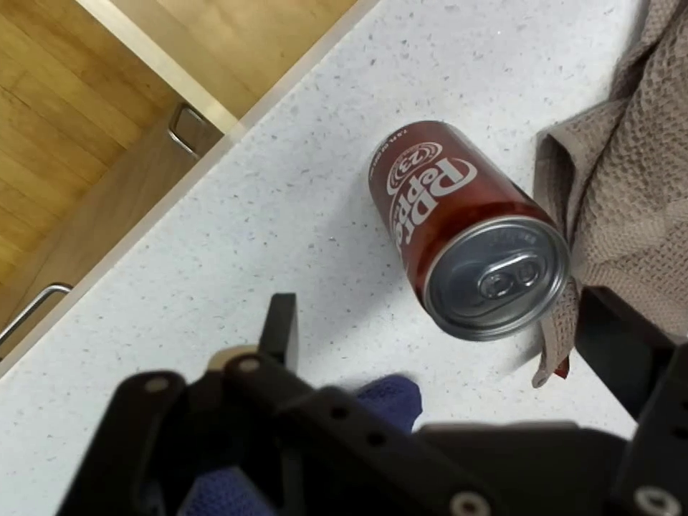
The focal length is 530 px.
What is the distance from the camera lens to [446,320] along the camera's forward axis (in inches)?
7.54

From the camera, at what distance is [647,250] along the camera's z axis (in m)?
0.302

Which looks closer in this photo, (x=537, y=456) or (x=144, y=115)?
(x=537, y=456)

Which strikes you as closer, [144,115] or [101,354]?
[101,354]

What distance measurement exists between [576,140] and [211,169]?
18.0 centimetres

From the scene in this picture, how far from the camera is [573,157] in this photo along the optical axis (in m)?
0.258

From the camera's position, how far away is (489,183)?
192 mm

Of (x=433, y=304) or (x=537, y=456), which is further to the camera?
(x=433, y=304)

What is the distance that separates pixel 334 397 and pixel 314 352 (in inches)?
9.27

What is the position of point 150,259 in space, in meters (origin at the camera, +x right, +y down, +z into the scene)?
(-0.101, 0.001, 0.274)

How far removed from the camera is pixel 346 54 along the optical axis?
0.775 ft

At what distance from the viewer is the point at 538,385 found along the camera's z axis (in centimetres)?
38.0

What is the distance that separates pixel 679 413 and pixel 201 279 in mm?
238

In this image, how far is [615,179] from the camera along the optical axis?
272 mm

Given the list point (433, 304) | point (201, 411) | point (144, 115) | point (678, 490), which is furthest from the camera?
point (144, 115)

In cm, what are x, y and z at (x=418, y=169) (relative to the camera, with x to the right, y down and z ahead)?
(3.1, -3.6, 21.5)

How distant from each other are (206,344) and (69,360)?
78 millimetres

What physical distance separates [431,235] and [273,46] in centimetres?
24.9

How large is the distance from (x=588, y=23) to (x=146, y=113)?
99.3 cm

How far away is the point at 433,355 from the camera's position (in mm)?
352

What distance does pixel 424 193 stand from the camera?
0.661ft

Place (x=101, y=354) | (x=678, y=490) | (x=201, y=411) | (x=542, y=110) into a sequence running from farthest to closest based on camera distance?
(x=101, y=354), (x=542, y=110), (x=201, y=411), (x=678, y=490)

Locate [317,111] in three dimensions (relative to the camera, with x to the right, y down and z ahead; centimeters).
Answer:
(-1.2, -6.9, 24.8)
